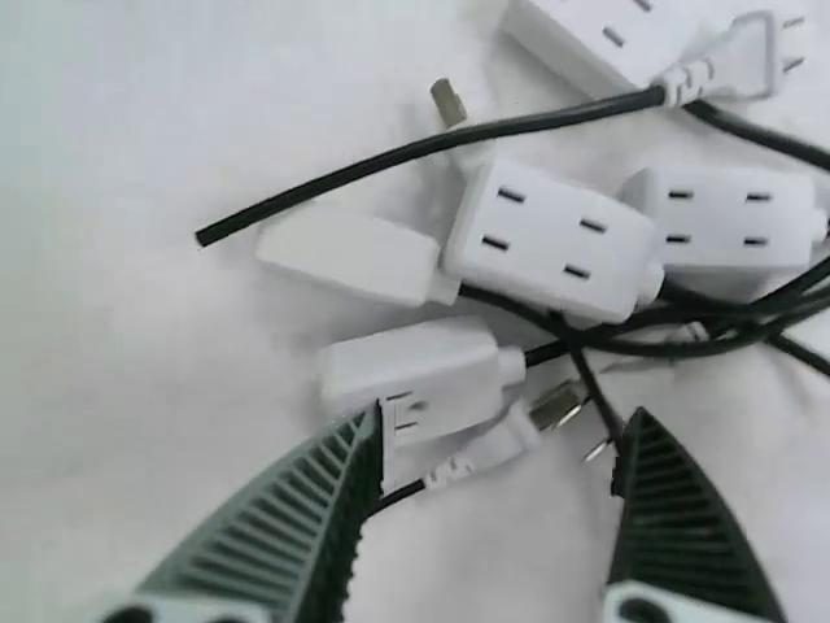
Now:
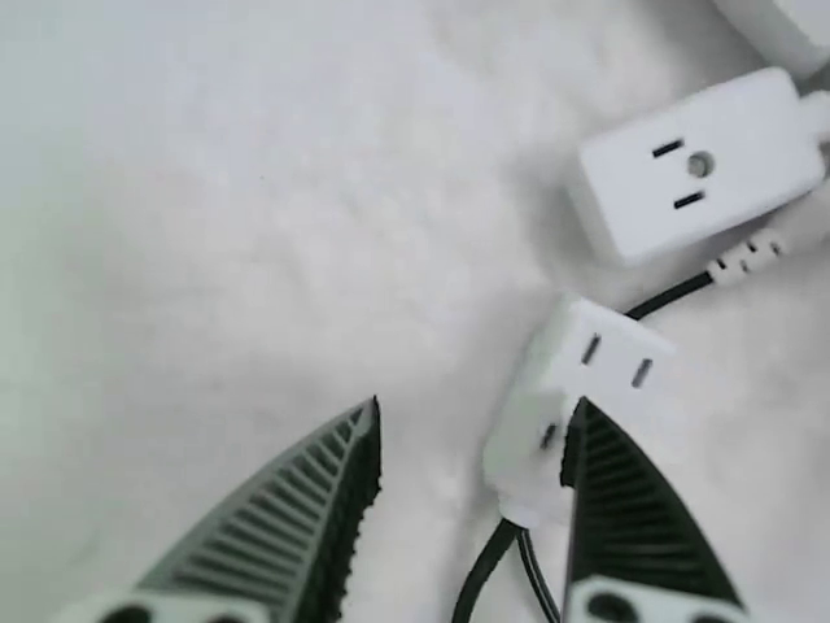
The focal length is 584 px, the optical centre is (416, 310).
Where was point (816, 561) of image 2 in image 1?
out of view
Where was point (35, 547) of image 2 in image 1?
out of view
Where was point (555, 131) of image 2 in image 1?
[316, 357]
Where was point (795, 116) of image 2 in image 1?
[475, 378]
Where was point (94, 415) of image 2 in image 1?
out of view
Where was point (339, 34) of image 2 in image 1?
[136, 263]
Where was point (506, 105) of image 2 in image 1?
[277, 333]
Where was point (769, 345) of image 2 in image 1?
[474, 530]
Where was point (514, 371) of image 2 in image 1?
hidden
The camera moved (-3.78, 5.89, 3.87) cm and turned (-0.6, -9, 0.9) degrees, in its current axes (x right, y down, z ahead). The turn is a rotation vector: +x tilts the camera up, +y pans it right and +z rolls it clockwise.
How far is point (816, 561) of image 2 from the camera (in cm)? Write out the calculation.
Match in image 1: out of view, so can't triangulate
Depth by eye ≈ 14.4 cm
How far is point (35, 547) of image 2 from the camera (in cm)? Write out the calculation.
Match in image 1: out of view, so can't triangulate
Depth by eye ≈ 18.4 cm
